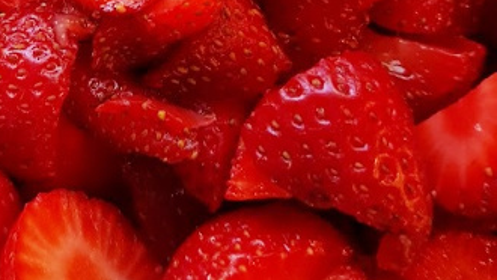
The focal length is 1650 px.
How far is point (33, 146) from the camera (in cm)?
26.3
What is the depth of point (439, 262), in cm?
26.6
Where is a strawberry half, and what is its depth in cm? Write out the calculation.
Pixel: (73, 258)
Edge pixels: (0, 259), (151, 256)
Apparent size = √((151 − 0)² + (259 − 256)²) = 151 px
Physical size ≈ 2.4 cm
Distance = focal length × physical size / apparent size = 1650 × 2.4 / 151 = 26.2 cm
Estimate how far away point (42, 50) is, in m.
0.262
